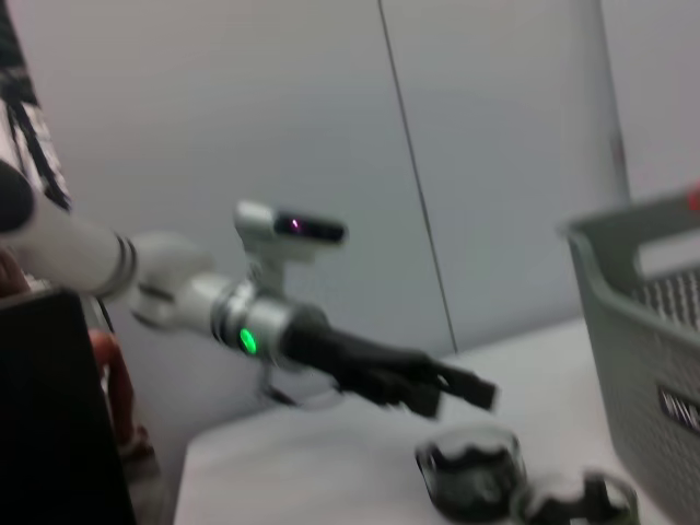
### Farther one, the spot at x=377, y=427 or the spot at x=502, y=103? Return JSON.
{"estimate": "spot at x=502, y=103"}

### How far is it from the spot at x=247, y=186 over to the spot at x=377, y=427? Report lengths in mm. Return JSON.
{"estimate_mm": 328}

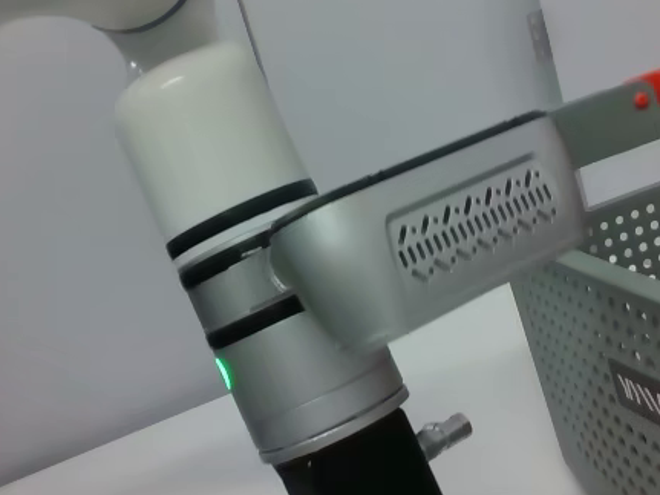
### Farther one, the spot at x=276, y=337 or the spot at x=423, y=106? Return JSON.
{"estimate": "spot at x=423, y=106"}

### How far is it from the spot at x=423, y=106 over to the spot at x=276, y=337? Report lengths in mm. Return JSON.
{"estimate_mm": 555}

